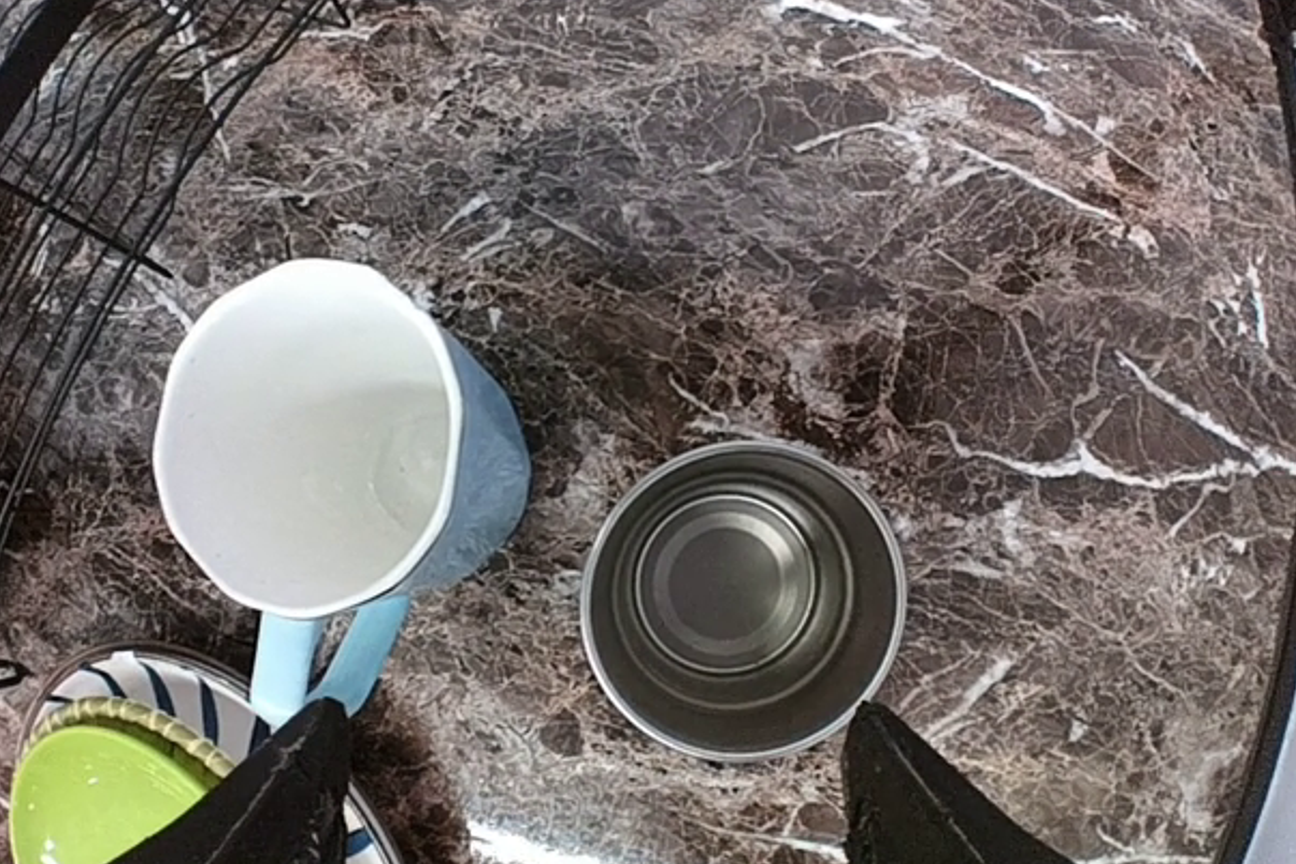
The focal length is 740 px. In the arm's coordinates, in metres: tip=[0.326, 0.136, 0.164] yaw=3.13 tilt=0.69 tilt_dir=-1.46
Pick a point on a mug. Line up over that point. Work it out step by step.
Mug: pixel (340, 456)
Where the gripper would land: (638, 649)
Offset right in the picture ≈ -0.100 m
Offset up in the picture ≈ 0.058 m
Picture right, in the arm's axes = (cos(yaw), sin(yaw)) = (cos(3.13), sin(3.13)) = (-1.000, 0.012)
Picture up, in the arm's axes = (-sin(yaw), cos(yaw)) = (-0.012, -1.000)
Move = offset right · picture right + offset up · picture up = -0.100 · (-1.000, 0.012) + 0.058 · (-0.012, -1.000) = (0.099, -0.059) m
Target = tip + move = (0.326, 0.136) + (0.099, -0.059) = (0.425, 0.077) m
Distance to move = √(0.099² + (-0.059)²) = 0.115 m
Already lined up (within 0.02 m)? 0.115 ≥ 0.02, so no
